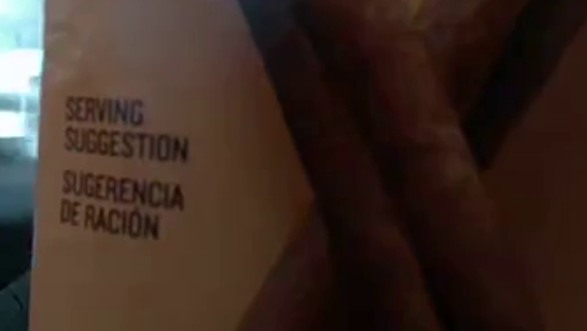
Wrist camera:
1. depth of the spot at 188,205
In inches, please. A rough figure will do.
Looks like 2 inches.
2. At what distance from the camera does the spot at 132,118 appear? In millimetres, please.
The spot at 132,118 sits about 58 millimetres away.
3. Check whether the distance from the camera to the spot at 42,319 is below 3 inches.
Yes.
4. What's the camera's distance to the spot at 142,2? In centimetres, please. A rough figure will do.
6 centimetres from the camera.
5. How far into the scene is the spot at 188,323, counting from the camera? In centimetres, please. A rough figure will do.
Approximately 6 centimetres.
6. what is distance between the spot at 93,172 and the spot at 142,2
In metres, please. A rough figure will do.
Around 0.02 metres.
